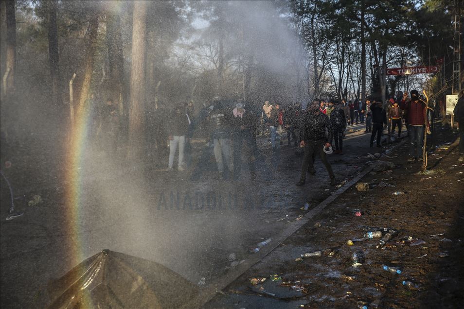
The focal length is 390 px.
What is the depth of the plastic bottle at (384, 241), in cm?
472.7
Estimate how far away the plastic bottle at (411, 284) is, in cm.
353.3
